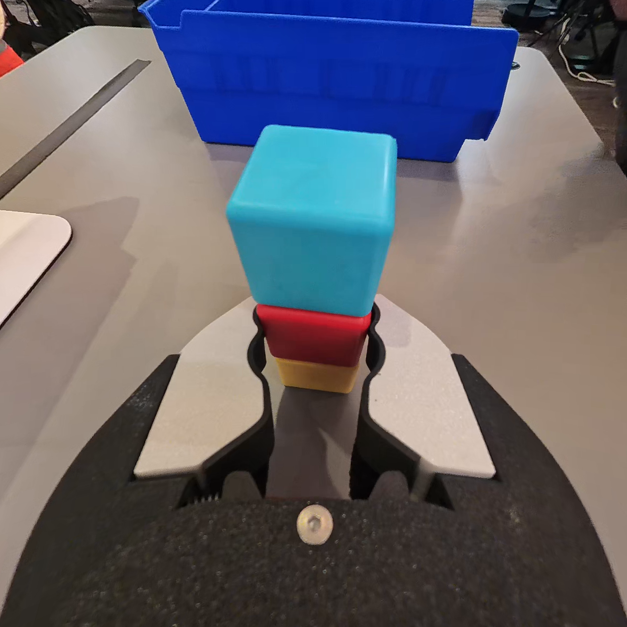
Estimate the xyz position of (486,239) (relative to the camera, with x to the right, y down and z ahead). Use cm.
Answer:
(14.3, -6.0, 24.0)

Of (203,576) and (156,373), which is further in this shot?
(156,373)

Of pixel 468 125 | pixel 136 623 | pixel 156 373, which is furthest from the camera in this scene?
pixel 468 125

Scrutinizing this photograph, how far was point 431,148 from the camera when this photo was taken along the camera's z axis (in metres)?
0.287

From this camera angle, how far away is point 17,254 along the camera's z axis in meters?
0.233

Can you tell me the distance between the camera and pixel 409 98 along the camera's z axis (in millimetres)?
252

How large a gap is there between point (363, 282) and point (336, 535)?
0.197ft

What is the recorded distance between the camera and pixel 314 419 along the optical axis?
165 millimetres

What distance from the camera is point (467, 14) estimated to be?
34.5 centimetres

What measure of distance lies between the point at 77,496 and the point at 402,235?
243mm

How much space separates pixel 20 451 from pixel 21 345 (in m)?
0.072

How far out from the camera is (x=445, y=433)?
6.7cm

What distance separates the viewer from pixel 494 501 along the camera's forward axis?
0.054m

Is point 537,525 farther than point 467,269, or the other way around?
point 467,269

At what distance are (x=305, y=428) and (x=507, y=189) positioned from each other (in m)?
0.282

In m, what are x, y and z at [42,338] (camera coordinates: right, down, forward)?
(-0.177, 0.017, 0.196)

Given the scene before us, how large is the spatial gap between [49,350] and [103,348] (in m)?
0.034

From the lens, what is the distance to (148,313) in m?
0.206

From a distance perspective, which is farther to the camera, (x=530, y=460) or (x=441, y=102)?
(x=441, y=102)

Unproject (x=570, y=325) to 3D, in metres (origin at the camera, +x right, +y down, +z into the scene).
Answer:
(0.175, 0.009, 0.195)

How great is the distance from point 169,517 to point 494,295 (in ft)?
0.746

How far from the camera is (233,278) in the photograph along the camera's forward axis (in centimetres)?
22.1

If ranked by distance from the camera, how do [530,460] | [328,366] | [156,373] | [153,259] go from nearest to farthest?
1. [530,460]
2. [156,373]
3. [328,366]
4. [153,259]
